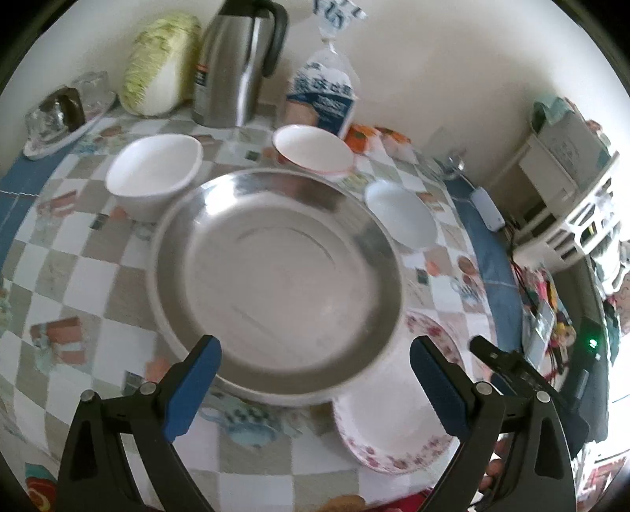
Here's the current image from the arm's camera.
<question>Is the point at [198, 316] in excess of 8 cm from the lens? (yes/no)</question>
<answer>Yes</answer>
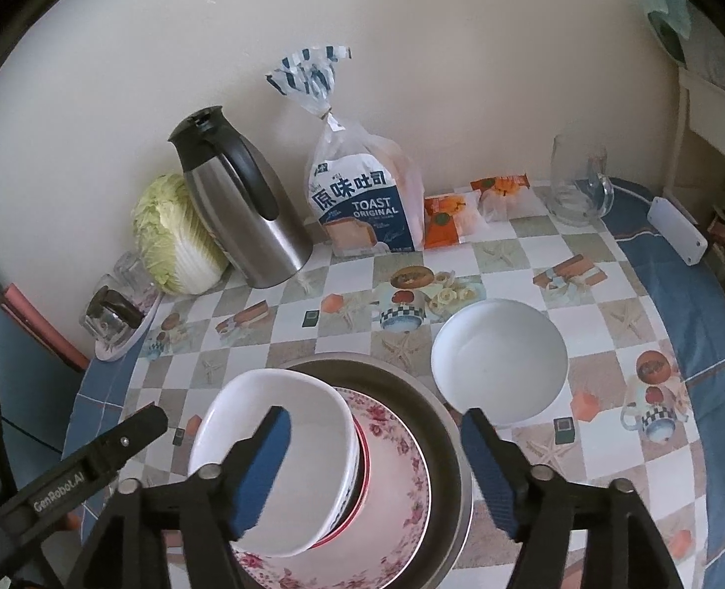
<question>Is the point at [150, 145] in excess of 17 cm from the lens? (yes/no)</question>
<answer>Yes</answer>
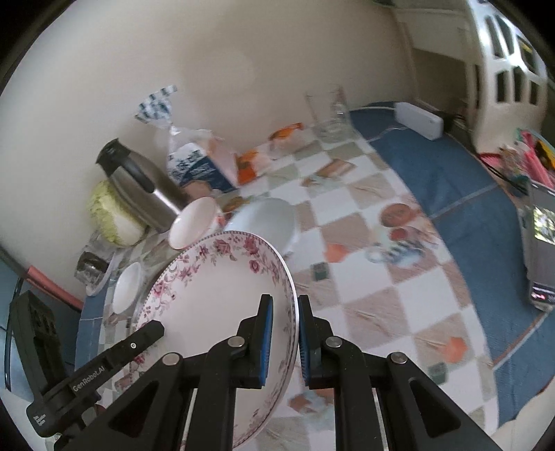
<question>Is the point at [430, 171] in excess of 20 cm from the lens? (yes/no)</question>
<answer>Yes</answer>
